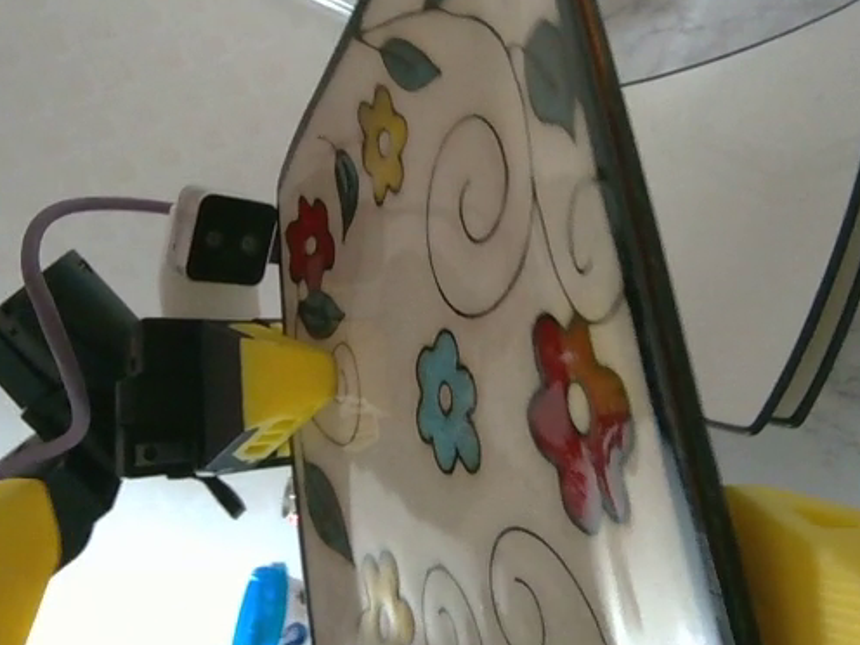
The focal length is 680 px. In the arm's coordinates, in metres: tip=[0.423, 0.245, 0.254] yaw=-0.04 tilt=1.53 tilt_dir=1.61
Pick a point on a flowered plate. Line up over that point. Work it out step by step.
Flowered plate: pixel (571, 500)
Spot straight below the gripper: (617, 598)
Offset right in the picture ≈ -0.001 m
Offset up in the picture ≈ 0.018 m
Picture right, in the arm's axes = (cos(yaw), sin(yaw)) = (cos(-0.04), sin(-0.04)) = (0.999, -0.040)
Picture up, in the arm's axes = (-sin(yaw), cos(yaw)) = (0.040, 0.999)
Move = offset right × picture right + offset up × picture up = -0.001 × (0.999, -0.040) + 0.018 × (0.040, 0.999) = (0.000, 0.018) m
Target = tip + move = (0.423, 0.245) + (0.000, 0.018) = (0.423, 0.263) m
Length of the move = √(0.000² + 0.018²) = 0.018 m
Lined up before moving (within 0.02 m)? 0.018 < 0.02, so yes
